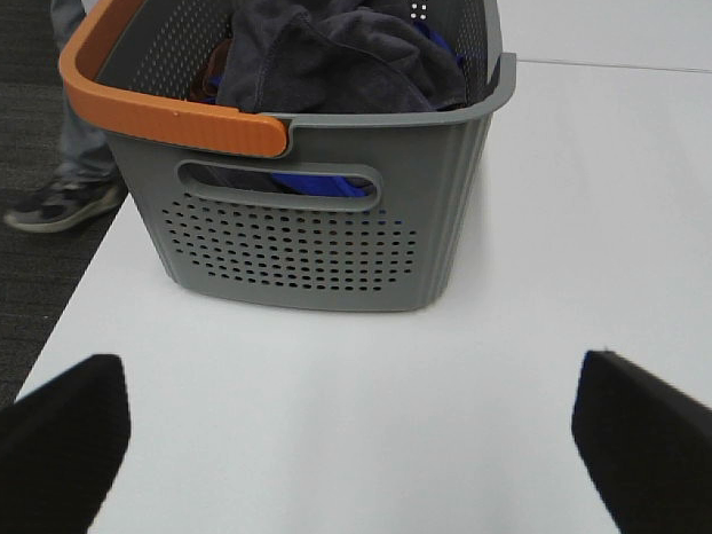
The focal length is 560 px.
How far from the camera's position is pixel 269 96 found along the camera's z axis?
45.2 centimetres

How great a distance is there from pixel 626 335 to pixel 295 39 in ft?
1.11

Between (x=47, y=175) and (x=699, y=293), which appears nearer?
(x=699, y=293)

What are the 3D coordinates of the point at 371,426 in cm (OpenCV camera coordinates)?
(1.0, 10.7, 38.5)

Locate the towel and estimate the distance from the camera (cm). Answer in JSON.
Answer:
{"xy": [332, 52], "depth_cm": 43.3}

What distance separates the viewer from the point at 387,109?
464mm

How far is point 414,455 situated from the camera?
0.37m

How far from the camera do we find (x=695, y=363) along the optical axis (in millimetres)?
418

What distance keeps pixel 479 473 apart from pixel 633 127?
422 millimetres

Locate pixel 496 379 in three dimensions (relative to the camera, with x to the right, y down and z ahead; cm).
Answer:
(10.0, 8.0, 40.8)

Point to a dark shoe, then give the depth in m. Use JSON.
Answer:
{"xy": [63, 199], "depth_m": 1.462}

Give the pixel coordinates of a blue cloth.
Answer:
(319,183)

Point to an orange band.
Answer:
[160,109]

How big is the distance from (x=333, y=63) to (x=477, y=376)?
0.27m

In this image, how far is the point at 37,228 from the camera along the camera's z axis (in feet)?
4.68

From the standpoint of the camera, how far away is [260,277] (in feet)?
1.34

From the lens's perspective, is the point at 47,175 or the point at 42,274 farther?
the point at 47,175

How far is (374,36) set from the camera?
1.589 feet

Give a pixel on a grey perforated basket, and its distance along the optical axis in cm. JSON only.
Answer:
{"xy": [332, 235], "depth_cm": 36.3}

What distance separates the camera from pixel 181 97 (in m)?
0.49

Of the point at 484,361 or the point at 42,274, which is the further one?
the point at 42,274

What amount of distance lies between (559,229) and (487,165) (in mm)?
101
